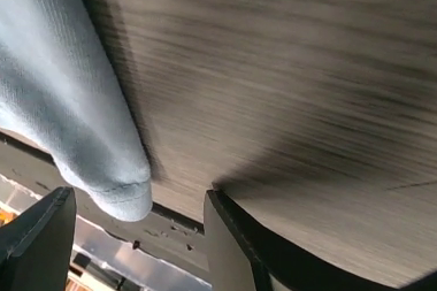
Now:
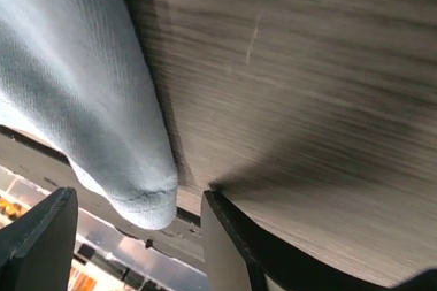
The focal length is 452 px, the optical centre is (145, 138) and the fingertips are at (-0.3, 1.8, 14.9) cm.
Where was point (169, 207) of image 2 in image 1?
[143, 199]
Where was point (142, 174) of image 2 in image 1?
[116, 166]
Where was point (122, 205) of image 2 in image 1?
[99, 196]
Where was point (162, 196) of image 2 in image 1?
[136, 187]
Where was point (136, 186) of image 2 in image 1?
[111, 178]
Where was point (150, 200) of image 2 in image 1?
[124, 192]
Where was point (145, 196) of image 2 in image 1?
[120, 187]
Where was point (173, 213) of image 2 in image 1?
[148, 205]
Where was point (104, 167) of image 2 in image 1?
[80, 159]
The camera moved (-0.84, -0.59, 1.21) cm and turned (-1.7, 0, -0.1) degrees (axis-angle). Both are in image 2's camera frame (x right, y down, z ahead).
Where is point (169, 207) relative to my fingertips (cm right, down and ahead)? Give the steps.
Match in image 1: (143, 199)
Lens distortion: small
Corrected for the turn = (143, 199) rotated by (1.7, 0, 0.1) degrees = (143, 185)
Disparity in x = 143 − 169 = -26 px
Pixels from centre = 143 − 145 = -2 px
Depth = (focal length × move right − pixels from centre × move ahead) ÷ disparity = (452 × (-0.84) − (-2) × 1.21) ÷ (-26) = (-379.68 − (-2.42)) ÷ (-26) = -377.26 ÷ (-26) = 14.5 cm
Right of the camera = (x − centre x) × depth ÷ focal length = (169 − 145) × 14.5 ÷ 452 = 0.8 cm
Down from the camera = (y − centre y) × depth ÷ focal length = (207 − 138) × 14.5 ÷ 452 = 2.2 cm
From the fingertips = (right, down, depth) − fingertips = (0.8, 2.2, 14.5) − (-0.3, 1.8, 14.9) = (1.1, 0.4, -0.4) cm
Between the fingers? yes
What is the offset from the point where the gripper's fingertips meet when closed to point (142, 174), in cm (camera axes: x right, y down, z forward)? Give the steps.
Match in image 1: (116, 166)
Lens distortion: small
Corrected for the turn = (116, 166) rotated by (1.7, 0, 0.1) degrees = (116, 153)
Disparity in x = 116 − 142 = -26 px
Pixels from centre = 116 − 145 = -29 px
Depth = (focal length × move right − pixels from centre × move ahead) ÷ disparity = (452 × (-0.84) − (-29) × 1.21) ÷ (-26) = (-379.68 − (-35.09)) ÷ (-26) = -344.59 ÷ (-26) = 13.3 cm
Right of the camera = (x − centre x) × depth ÷ focal length = (142 − 145) × 13.3 ÷ 452 = -0.1 cm
Down from the camera = (y − centre y) × depth ÷ focal length = (174 − 138) × 13.3 ÷ 452 = 1.1 cm
From the fingertips = (right, down, depth) − fingertips = (-0.1, 1.1, 13.3) − (-0.3, 1.8, 14.9) = (0.2, -0.7, -1.6) cm
Between the fingers? maybe
